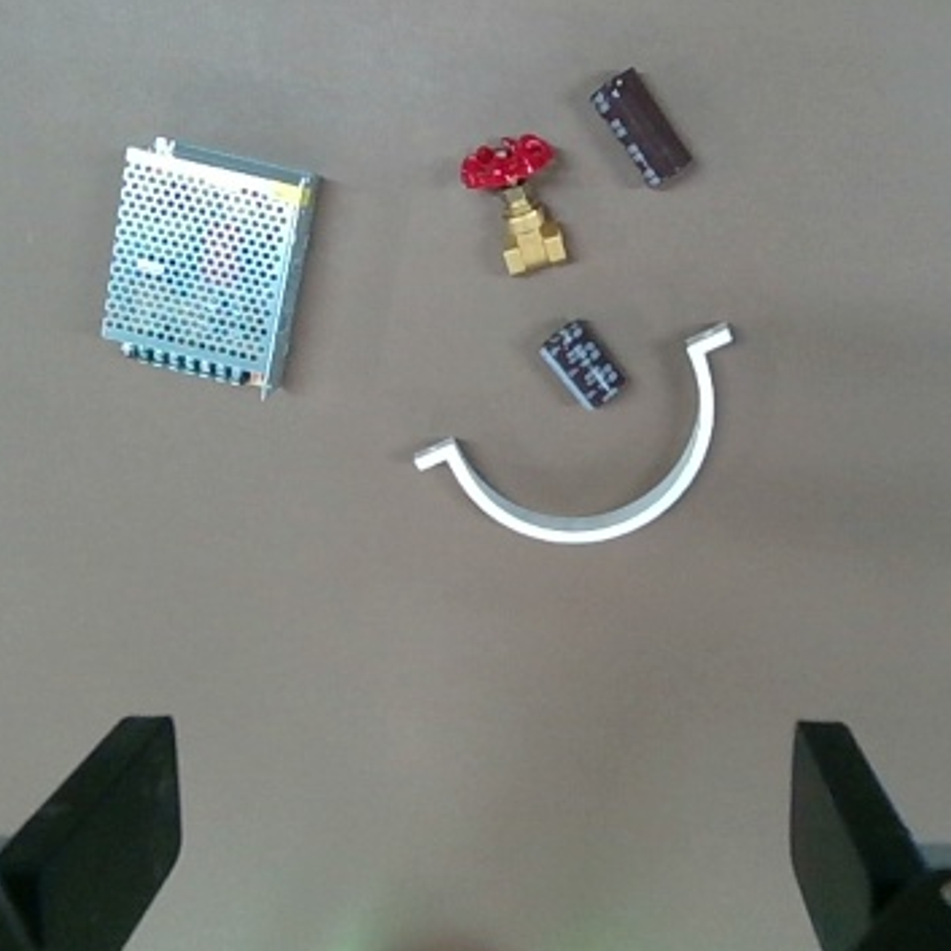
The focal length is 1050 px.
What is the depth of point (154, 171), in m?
0.58
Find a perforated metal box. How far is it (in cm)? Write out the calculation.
Position in the image: (208, 251)
Edge pixels: (184, 371), (226, 154)
Span in pixels = √((226 − 184)² + (371 − 154)²) = 221 px
Real span ≈ 13.0 cm
Depth = focal length × real span ÷ span in pixels = 1050 × 13.0 ÷ 221 = 61.8 cm
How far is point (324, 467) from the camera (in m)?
0.65
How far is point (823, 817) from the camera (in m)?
0.13
